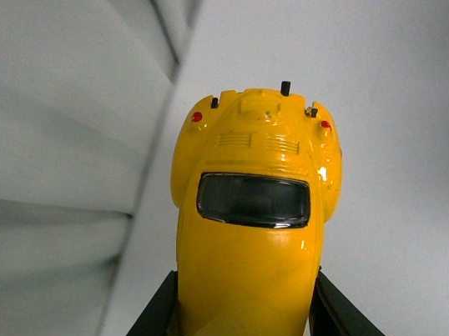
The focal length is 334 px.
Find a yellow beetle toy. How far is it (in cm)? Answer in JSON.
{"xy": [253, 226], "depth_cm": 7.8}
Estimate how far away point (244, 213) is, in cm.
7.9
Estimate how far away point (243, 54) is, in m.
0.295
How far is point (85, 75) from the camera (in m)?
0.180
